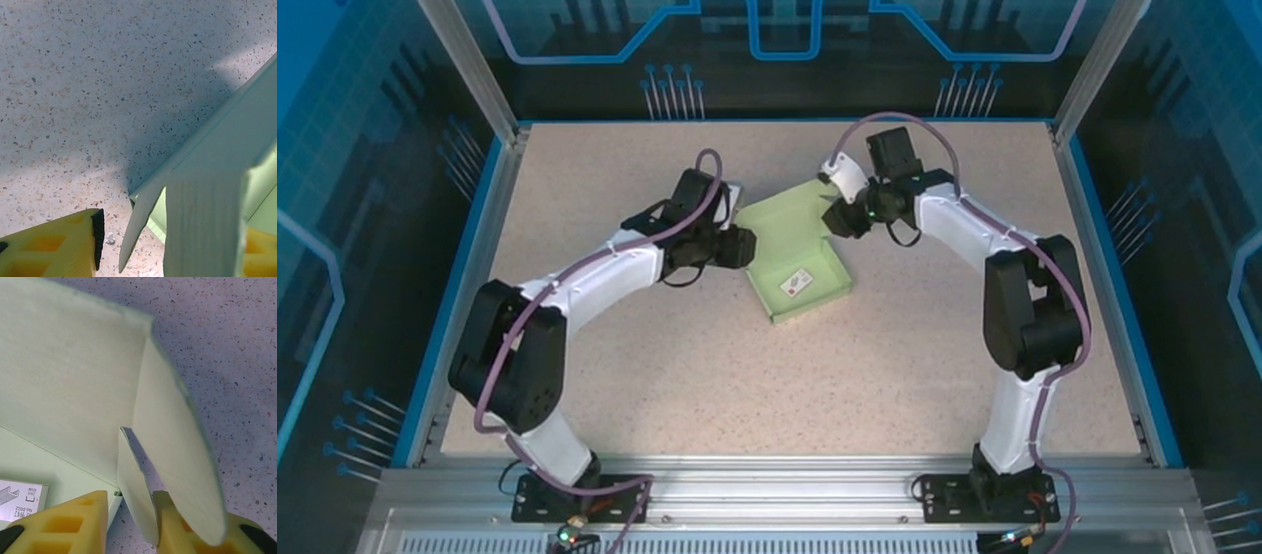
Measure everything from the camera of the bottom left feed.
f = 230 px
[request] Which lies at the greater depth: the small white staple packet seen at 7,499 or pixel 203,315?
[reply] Pixel 203,315 sits farther back.
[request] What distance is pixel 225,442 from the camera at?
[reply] Its depth is about 20.4 centimetres.
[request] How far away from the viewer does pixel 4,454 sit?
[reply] 19.7 centimetres or so.
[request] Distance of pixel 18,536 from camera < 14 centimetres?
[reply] Yes
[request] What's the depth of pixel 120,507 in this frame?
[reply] Roughly 18.8 centimetres from the viewpoint.
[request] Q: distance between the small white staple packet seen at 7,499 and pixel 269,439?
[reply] Approximately 22.7 centimetres.
